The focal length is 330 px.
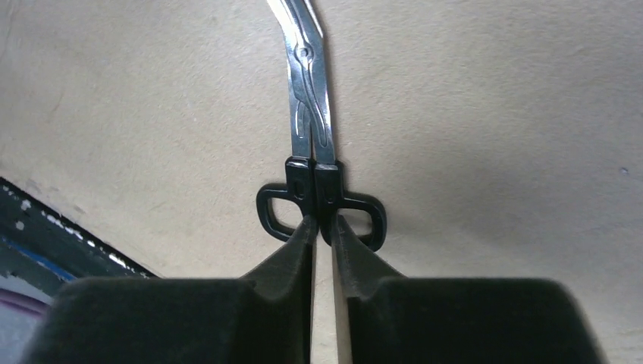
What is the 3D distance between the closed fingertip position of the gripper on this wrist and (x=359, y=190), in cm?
2.2

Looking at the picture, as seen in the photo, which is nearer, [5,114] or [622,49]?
[622,49]

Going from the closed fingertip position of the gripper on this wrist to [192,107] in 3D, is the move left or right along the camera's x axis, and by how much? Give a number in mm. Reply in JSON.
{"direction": "left", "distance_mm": 58}

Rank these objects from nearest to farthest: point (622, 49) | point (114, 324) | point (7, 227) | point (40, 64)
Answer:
point (114, 324)
point (622, 49)
point (40, 64)
point (7, 227)

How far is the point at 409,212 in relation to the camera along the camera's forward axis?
140 millimetres

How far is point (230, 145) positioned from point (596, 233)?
15.2 centimetres

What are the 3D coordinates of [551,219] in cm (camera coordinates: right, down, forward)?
(8.4, 1.2, 12.3)

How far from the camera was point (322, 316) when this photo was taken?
7.81 inches

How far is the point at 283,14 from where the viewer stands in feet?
0.368

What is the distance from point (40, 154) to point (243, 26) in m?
0.169

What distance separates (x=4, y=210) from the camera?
24.0 cm

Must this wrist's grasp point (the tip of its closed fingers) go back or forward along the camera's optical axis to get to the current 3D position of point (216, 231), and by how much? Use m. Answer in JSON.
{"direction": "forward", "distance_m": 0.036}

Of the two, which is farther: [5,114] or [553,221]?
[5,114]

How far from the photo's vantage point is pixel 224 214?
17.7cm

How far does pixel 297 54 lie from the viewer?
117 millimetres

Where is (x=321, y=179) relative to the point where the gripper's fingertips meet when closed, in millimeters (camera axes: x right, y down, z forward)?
(-1, -19, -10)

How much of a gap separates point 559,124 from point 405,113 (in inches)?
1.95

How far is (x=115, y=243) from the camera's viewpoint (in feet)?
0.741

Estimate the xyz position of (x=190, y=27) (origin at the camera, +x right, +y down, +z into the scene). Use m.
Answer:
(-0.053, -0.062, 0.126)

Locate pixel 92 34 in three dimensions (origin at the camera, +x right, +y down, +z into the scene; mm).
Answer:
(-102, -66, 141)

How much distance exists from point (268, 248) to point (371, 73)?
10.9cm

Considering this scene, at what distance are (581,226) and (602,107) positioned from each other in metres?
0.046

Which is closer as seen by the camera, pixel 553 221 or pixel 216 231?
pixel 553 221

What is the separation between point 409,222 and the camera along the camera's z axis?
0.143 meters

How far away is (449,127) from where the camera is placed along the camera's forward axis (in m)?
0.117

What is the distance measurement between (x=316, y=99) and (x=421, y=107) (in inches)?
1.50

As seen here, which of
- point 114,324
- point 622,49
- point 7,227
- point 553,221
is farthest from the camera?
point 7,227
